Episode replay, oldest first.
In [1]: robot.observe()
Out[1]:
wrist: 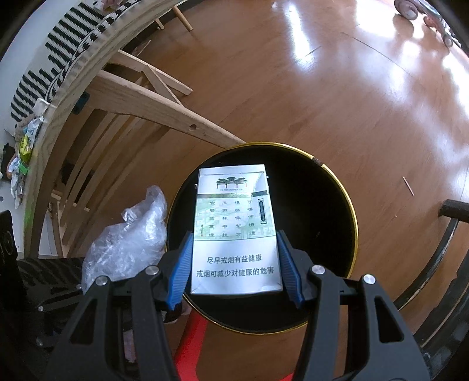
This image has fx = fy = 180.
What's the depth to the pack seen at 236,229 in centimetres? The depth is 12.6 cm.
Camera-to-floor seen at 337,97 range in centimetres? Looks like 47.2 cm.
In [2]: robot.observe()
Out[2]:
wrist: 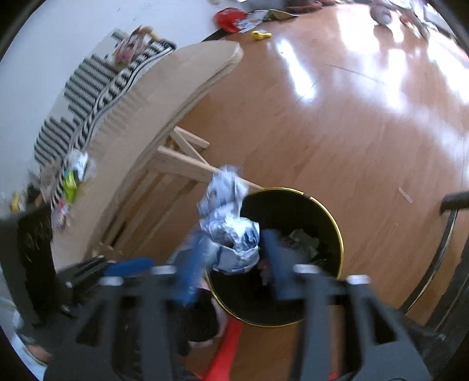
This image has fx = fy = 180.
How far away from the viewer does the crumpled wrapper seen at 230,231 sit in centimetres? Roughly 11.2 cm.
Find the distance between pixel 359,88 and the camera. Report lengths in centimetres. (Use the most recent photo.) Maybe 59.6 cm.
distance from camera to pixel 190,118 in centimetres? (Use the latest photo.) 104.3 cm, roughly.
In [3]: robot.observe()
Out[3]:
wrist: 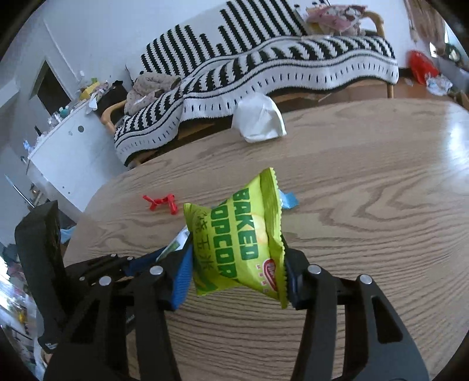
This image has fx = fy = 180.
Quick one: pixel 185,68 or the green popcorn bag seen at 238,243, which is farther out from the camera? pixel 185,68
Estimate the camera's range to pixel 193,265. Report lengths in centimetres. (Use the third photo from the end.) The camera is 11.1 cm from pixel 193,265.
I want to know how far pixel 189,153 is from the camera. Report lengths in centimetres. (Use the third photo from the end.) Maybe 59.5 cm.
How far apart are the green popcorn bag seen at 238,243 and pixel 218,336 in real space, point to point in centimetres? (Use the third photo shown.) Roughly 10.3 cm in a straight line.
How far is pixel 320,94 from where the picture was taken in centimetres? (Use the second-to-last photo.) The depth is 68.5 cm.
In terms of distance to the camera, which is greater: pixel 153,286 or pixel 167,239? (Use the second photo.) Looks like pixel 167,239.
